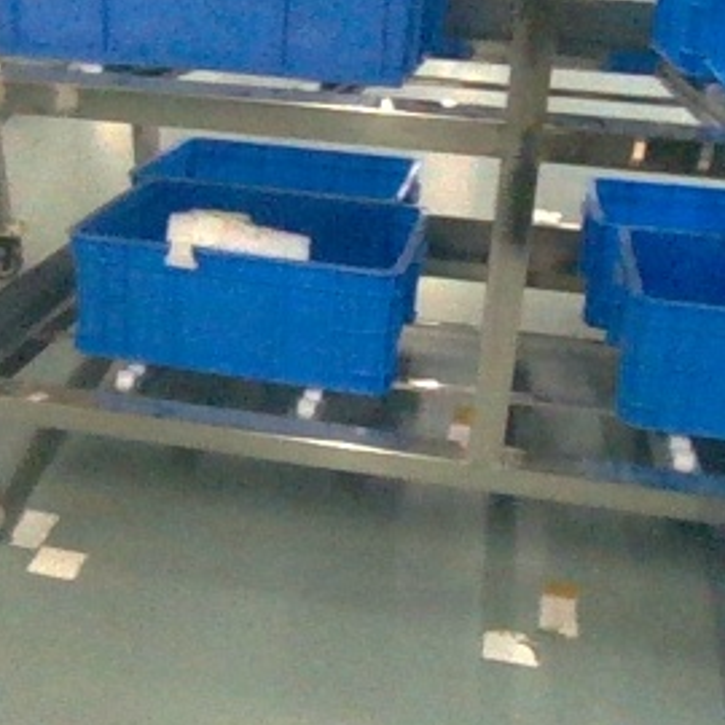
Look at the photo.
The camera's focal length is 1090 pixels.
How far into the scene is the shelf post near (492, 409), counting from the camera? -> approx. 119.1 centimetres
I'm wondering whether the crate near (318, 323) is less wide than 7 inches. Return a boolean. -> false
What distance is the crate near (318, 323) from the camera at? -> approx. 131.8 centimetres
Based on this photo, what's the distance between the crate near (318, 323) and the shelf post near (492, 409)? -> approx. 24.7 centimetres
